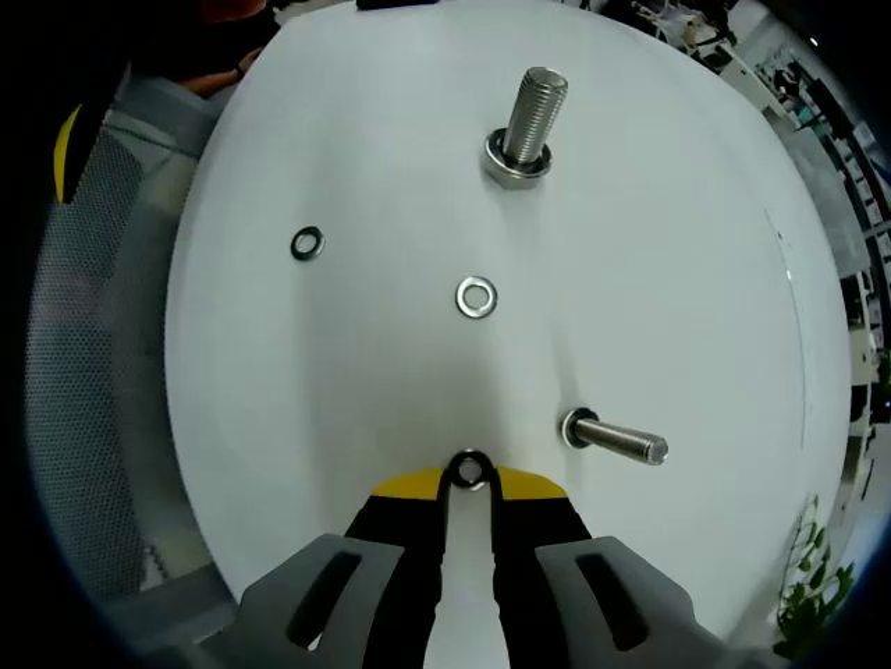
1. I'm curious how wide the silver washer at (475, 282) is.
About 0.7 in
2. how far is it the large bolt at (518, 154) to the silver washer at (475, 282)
About 2.7 in
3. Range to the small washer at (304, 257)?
About 5.0 in
